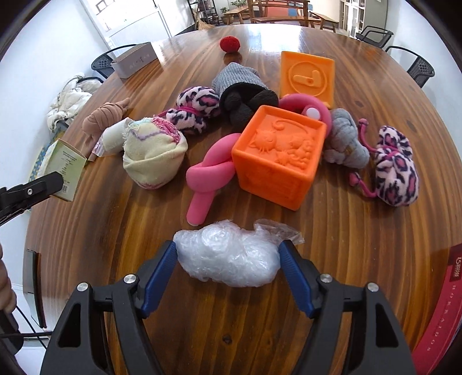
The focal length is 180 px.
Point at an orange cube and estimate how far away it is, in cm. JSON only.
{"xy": [277, 155], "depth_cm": 10.4}
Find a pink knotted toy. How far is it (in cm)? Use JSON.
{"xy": [213, 173], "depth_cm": 12.1}
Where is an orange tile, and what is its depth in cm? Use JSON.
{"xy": [307, 76], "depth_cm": 12.7}
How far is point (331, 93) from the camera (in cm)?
12.5
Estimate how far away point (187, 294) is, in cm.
12.8
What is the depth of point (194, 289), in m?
0.129
